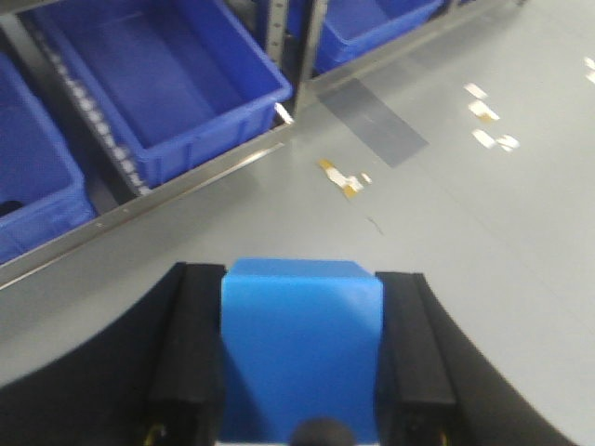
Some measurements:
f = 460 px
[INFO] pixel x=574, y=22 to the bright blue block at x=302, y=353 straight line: 227.9 cm.
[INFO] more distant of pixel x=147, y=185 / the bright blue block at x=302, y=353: Pixel x=147, y=185.
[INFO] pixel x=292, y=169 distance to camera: 130.9 cm.
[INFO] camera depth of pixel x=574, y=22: 189.9 cm.
